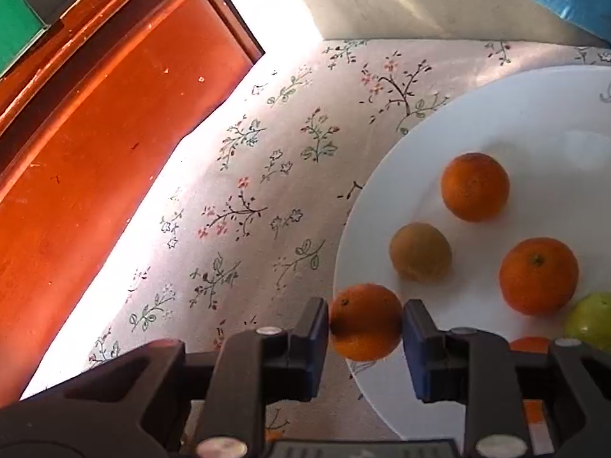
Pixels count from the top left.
### Given that the brown fruit at column 419, row 250 won't move, must the white plate at column 590, row 126 go left or right to reach it?
Left.

### Is the brown fruit at column 419, row 250 too wide to grasp if the fingers open to 2 inches?
No.

### Keeping the brown fruit at column 419, row 250 where it is, which way must the green fruit at column 610, row 326 be moved to reach it, right or left?
Left.

### Is the white plate at column 590, row 126 a place that the green fruit at column 610, row 326 reaches by moving closer to the camera or farther from the camera?
Farther.

### Does the green fruit at column 610, row 326 have to move farther from or closer to the camera to get to the brown fruit at column 419, row 250?
Farther.

